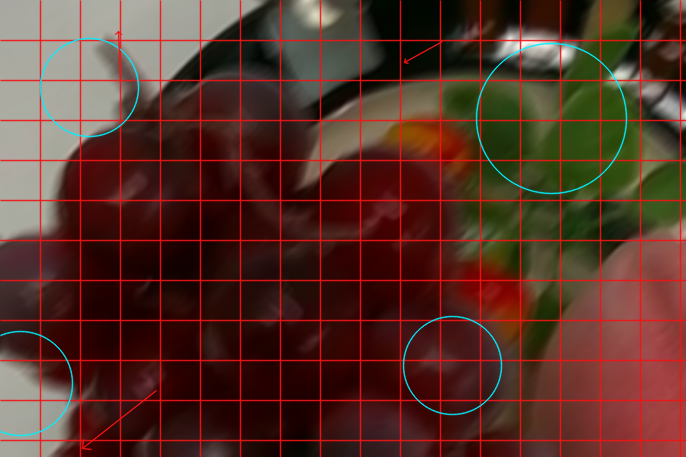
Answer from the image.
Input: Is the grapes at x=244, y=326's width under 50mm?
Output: yes
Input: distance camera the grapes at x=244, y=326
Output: about 134mm
